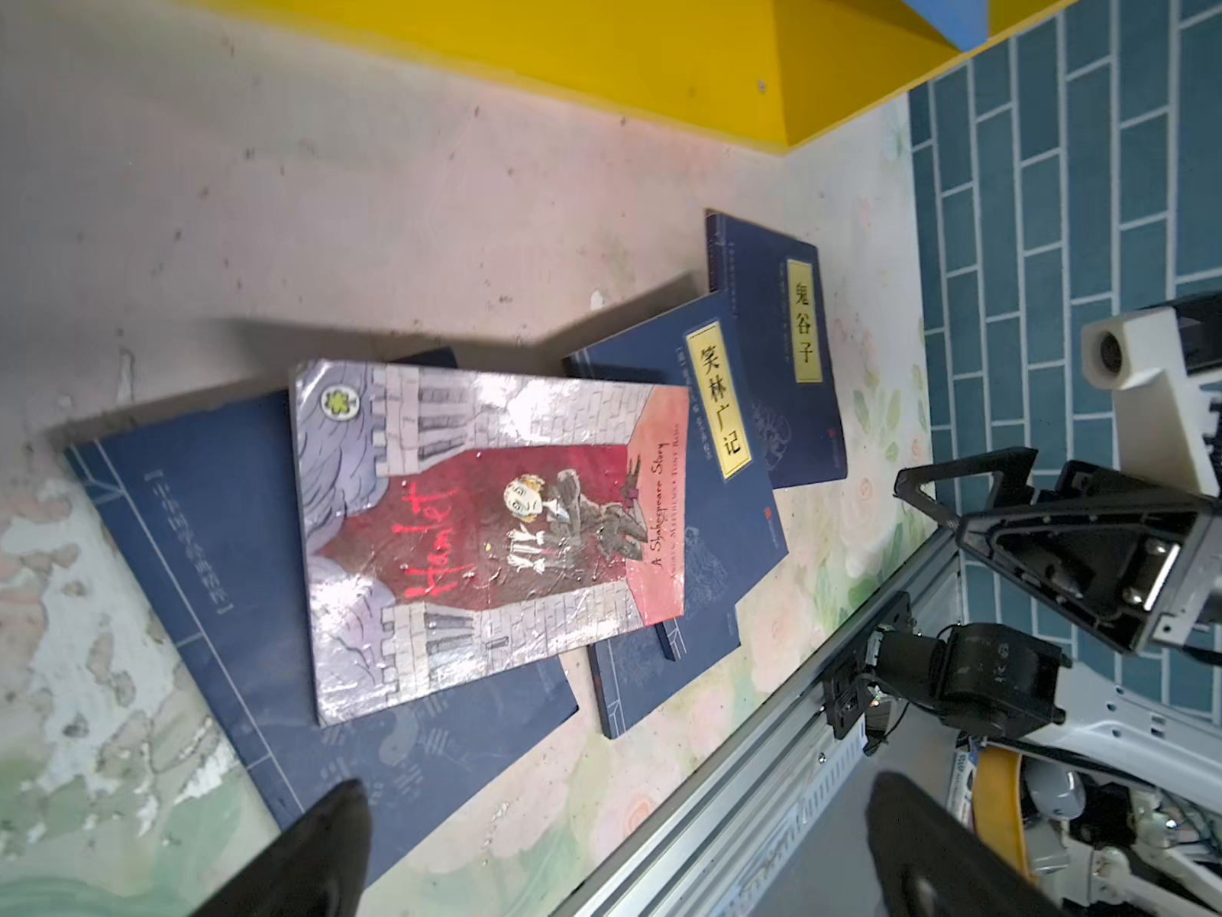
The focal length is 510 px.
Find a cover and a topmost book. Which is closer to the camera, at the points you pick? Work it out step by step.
Cover: at (492, 491), depth ≈ 23.3 cm
Topmost book: at (761, 265), depth ≈ 39.0 cm
Comparison: 23.3 < 39.0
Closer: cover
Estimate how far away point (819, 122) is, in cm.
38.1
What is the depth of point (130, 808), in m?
0.172
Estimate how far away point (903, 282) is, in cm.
60.2
